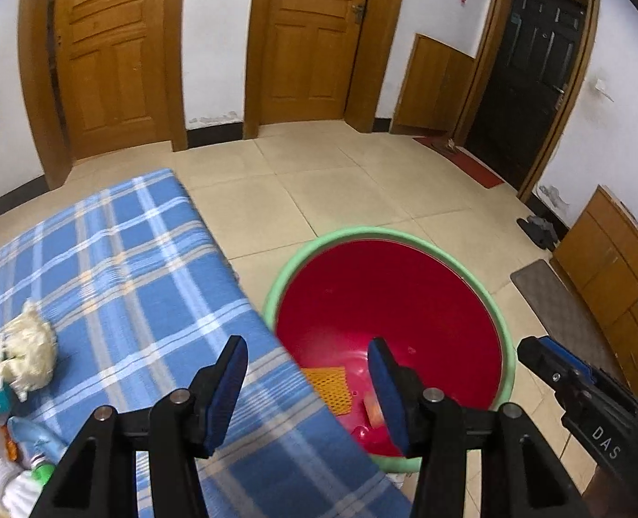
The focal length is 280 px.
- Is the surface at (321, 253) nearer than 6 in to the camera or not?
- no
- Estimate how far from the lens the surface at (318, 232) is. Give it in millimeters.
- That's 1112 mm.
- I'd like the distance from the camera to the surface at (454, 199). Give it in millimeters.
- Maybe 1509 mm.
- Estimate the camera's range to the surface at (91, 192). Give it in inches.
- Estimated at 44.3 in.
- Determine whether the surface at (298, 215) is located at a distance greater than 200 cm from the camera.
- no
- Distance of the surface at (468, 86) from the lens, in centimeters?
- Close to 185.6 cm.
